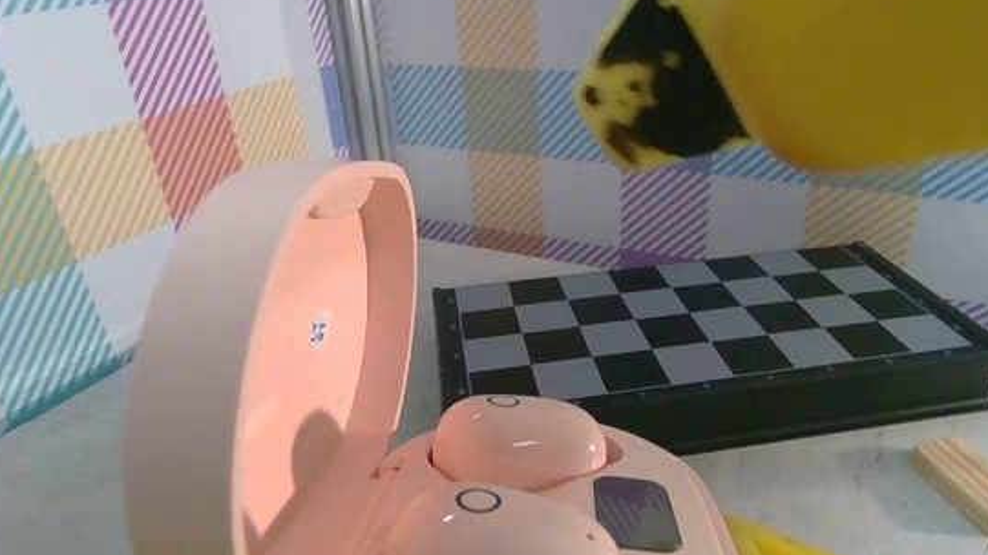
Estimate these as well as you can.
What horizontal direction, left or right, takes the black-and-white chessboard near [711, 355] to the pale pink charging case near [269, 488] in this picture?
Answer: Left
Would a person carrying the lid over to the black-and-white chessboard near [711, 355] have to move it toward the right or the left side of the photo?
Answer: Right
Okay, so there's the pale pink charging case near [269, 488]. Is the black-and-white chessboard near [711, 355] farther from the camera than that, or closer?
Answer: Farther
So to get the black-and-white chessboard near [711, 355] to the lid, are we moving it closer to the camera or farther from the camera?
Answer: Closer
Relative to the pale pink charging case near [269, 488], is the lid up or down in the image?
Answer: Up
